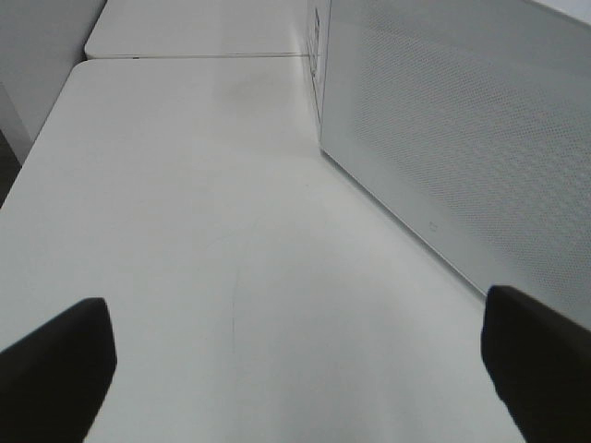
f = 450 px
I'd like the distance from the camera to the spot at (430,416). 347 mm
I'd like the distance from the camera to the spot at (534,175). 321 mm
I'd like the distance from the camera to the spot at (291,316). 403 mm
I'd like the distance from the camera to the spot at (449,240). 424 mm
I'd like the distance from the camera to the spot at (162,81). 659 mm
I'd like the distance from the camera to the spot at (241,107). 619 mm
